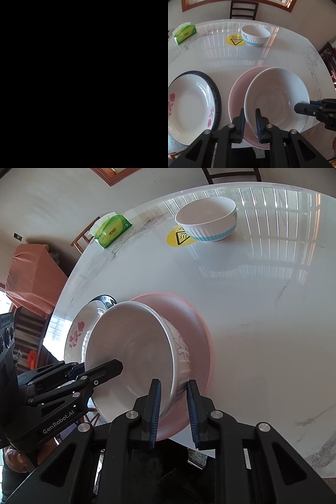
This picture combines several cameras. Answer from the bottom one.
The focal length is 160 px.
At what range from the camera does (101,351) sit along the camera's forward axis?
0.169 meters

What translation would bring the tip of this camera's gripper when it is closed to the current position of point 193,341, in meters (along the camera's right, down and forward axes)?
(0.019, -0.038, 0.022)

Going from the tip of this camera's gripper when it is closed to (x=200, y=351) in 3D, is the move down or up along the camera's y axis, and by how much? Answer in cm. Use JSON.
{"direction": "up", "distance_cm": 2.8}

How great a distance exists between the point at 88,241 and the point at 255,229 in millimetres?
1557

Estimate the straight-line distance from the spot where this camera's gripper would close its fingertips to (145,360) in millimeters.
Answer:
63

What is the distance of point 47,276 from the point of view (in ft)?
5.123

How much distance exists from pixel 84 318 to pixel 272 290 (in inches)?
14.48

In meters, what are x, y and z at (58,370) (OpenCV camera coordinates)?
(-0.125, 0.038, 0.146)

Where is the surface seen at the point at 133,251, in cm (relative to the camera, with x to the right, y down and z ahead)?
(-8.9, -21.9, 36.8)

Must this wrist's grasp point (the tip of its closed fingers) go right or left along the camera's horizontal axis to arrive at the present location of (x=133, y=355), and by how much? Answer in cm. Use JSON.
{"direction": "left", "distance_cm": 4.6}

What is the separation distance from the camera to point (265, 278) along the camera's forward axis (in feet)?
0.608

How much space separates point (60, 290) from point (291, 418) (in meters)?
2.472

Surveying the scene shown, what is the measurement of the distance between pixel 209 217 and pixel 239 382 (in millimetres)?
303

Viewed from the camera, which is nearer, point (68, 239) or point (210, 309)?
point (210, 309)

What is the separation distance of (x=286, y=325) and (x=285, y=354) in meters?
0.037

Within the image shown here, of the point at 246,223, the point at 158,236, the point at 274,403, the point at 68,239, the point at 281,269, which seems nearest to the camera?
the point at 274,403

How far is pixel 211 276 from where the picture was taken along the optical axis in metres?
0.230

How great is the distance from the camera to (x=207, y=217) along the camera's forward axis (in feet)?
0.814

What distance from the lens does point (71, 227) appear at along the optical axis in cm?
123.5

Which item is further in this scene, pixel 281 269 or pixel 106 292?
pixel 106 292

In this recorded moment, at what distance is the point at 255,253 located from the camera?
0.204 m

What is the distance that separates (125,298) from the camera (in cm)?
31.6

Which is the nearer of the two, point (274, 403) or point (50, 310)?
point (274, 403)

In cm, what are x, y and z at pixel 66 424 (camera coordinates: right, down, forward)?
(-7.8, 6.6, 8.8)

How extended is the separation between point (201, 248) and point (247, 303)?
147mm

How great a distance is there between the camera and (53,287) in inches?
66.71

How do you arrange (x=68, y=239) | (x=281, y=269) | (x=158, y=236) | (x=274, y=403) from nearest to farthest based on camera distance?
1. (x=274, y=403)
2. (x=281, y=269)
3. (x=158, y=236)
4. (x=68, y=239)
